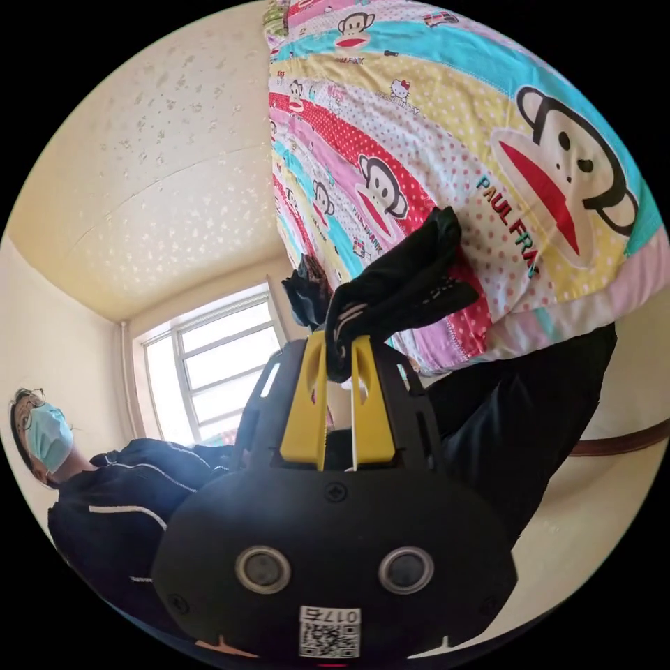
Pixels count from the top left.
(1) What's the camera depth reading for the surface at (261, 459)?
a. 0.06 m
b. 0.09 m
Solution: a
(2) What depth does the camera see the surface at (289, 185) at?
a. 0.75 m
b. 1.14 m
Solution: a
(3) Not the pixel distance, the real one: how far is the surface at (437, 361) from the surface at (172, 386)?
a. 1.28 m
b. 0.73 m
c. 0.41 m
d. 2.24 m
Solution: d
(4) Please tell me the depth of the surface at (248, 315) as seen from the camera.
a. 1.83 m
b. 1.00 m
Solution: a
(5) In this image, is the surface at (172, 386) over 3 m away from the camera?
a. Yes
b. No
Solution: b
